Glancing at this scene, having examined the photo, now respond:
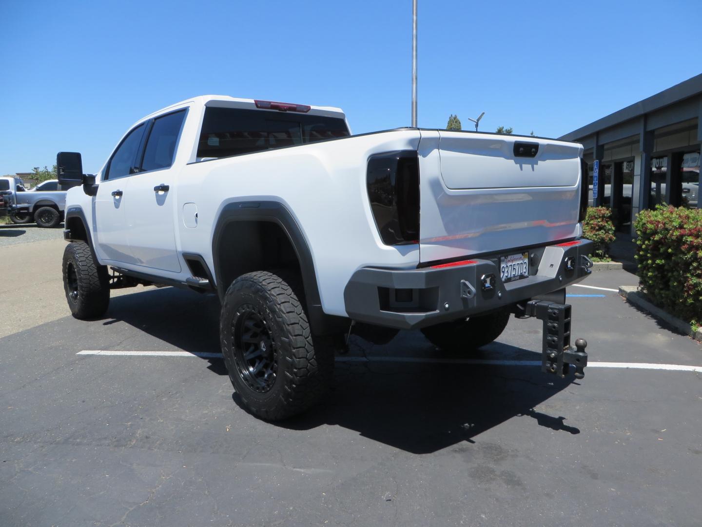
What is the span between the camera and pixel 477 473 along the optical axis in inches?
123

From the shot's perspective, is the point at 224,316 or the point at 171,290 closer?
the point at 224,316

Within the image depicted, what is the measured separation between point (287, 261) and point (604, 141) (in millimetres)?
13354

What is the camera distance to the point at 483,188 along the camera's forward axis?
3215 mm

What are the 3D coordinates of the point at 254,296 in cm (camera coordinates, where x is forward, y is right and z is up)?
(362, -61, -21)

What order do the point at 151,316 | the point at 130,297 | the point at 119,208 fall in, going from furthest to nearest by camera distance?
the point at 130,297, the point at 151,316, the point at 119,208

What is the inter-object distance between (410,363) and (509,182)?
7.21ft

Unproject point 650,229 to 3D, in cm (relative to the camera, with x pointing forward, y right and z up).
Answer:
(669, 348, 39)

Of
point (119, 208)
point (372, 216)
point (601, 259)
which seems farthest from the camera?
point (601, 259)

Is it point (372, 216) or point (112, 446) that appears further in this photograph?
point (112, 446)

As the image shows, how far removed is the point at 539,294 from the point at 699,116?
7858 millimetres

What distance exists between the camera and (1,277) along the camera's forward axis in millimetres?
11000

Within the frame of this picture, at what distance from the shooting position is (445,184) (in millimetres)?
3006

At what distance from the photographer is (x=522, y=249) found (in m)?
3.65

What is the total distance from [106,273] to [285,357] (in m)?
4.11

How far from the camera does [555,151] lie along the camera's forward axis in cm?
377

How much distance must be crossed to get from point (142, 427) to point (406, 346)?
2.64 meters

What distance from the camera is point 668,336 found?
5.84 metres

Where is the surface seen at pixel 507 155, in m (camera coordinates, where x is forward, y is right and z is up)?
(3.36, 0.91, 0.63)

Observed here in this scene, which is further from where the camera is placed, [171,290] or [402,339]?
[171,290]

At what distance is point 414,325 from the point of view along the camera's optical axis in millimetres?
2875

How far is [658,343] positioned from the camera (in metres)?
5.61

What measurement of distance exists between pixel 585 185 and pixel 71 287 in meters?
5.96
